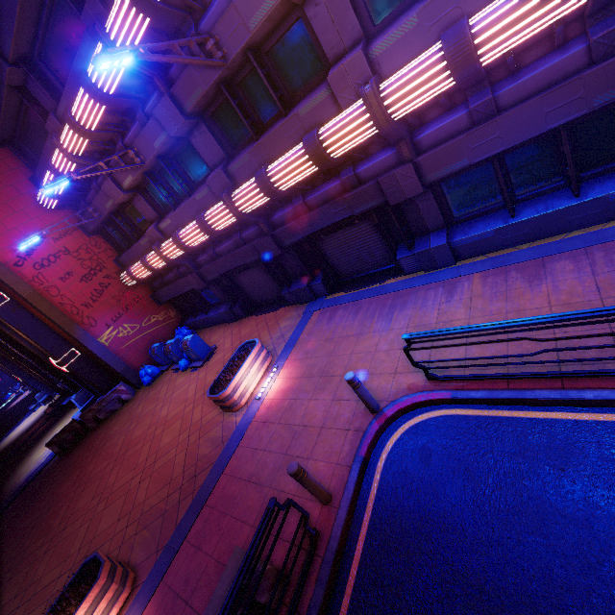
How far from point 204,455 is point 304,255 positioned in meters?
7.05

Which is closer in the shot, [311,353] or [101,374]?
[311,353]

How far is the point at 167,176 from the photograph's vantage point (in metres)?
11.5

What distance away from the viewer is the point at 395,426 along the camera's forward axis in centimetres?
592

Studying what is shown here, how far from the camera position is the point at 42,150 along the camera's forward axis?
13.4 meters

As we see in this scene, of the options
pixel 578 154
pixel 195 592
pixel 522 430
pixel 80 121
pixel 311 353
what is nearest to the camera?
pixel 522 430

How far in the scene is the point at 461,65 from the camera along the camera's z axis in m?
5.29

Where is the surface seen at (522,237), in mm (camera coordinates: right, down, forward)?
(5129, -1664, 7344)

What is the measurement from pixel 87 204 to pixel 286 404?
43.9 ft

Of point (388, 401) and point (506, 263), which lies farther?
point (506, 263)

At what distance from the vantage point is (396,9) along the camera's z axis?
598 centimetres

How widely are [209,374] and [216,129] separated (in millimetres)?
8582

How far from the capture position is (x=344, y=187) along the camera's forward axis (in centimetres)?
859

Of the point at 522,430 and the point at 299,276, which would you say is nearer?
the point at 522,430

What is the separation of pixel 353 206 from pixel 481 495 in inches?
276

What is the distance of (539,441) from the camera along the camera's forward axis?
14.5ft

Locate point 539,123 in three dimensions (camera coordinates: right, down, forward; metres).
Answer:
(4.42, -3.51, 5.86)

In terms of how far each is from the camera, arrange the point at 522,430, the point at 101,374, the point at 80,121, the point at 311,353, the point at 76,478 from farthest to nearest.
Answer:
1. the point at 101,374
2. the point at 76,478
3. the point at 80,121
4. the point at 311,353
5. the point at 522,430

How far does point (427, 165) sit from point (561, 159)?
2677mm

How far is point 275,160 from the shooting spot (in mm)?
8570

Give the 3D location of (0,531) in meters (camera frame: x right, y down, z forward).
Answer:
(-12.09, 8.84, 12.11)

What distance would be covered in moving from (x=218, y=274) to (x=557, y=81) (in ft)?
38.1

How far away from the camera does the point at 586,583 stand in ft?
10.6
